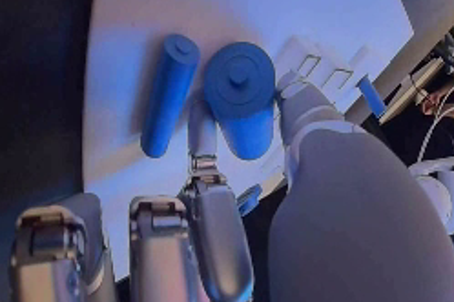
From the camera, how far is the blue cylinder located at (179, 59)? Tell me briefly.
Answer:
8 cm from the camera.
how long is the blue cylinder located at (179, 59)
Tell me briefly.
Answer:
About 5 cm, I think.
